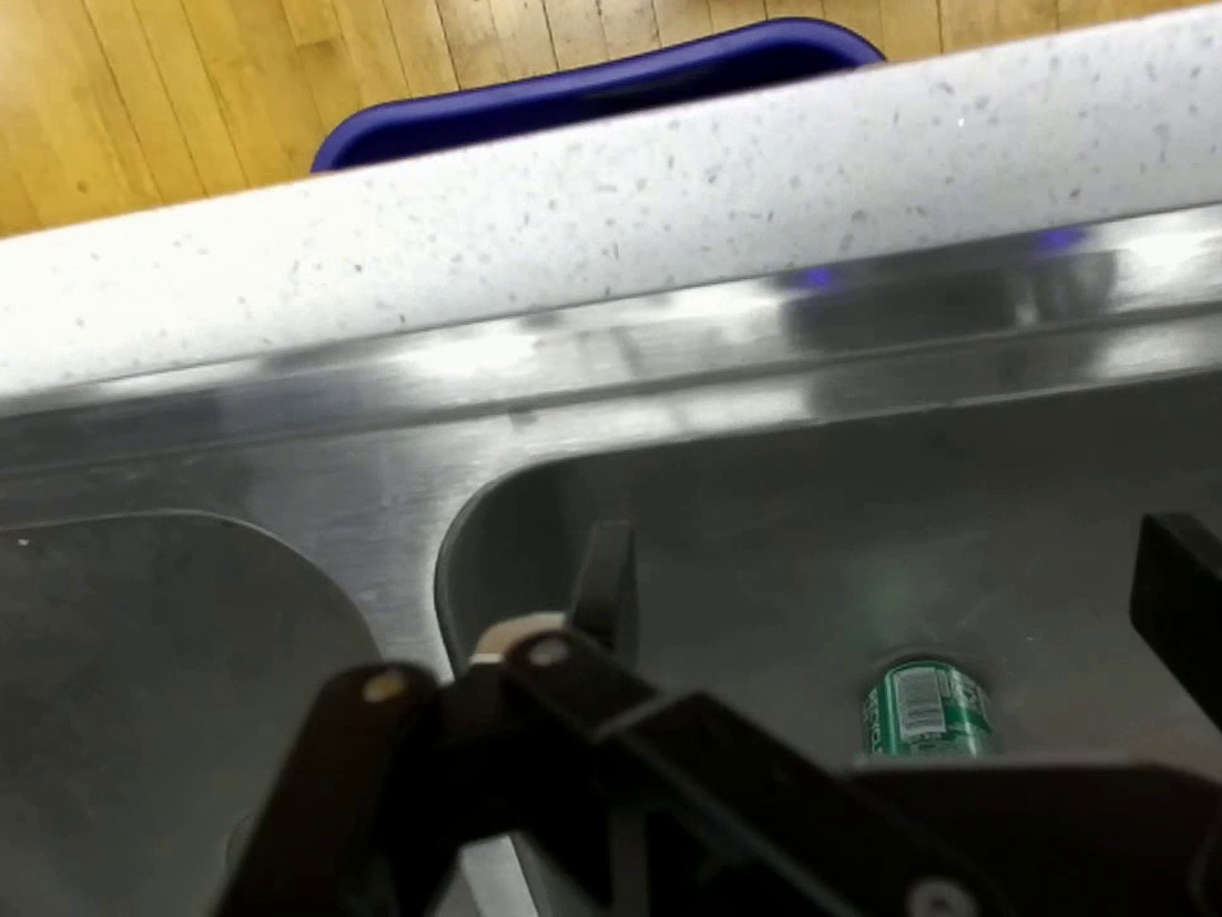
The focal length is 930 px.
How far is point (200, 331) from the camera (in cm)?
24.4
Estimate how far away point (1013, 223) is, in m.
0.203
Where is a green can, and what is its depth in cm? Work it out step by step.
Pixel: (924, 702)
Edge pixels: (864, 707), (988, 707)
Apparent size = 988 - 864 = 124 px
Physical size ~ 5.0 cm
Distance = focal length * physical size / apparent size = 930 * 5.0 / 124 = 37.5 cm
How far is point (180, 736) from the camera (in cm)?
46.0
